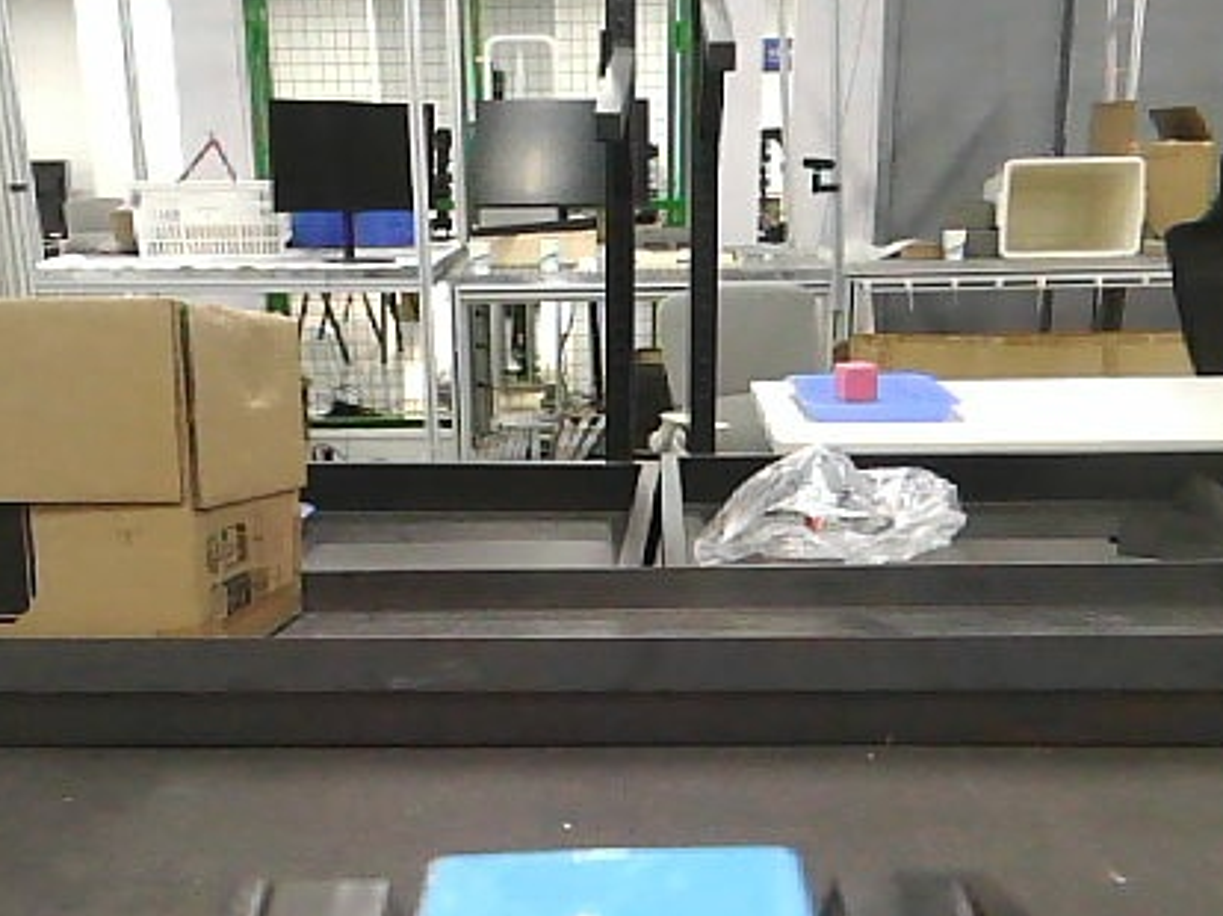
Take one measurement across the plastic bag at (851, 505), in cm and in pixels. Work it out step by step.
Physical span ≈ 25.7 cm
Endpoints: (725, 505), (958, 505)
Apparent span = 958 - 725 = 233 px
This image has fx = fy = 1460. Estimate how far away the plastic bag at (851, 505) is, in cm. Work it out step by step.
Distance from the camera = focal length * physical span / apparent span = 1460 * 25.7 / 233 = 161.0 cm
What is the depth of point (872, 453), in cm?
193.5
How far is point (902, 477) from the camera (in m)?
1.648
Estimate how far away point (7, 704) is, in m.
0.951
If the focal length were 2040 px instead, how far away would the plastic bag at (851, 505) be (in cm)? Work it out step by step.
Distance from the camera = focal length * physical span / apparent span = 2040 * 25.7 / 233 = 225.0 cm
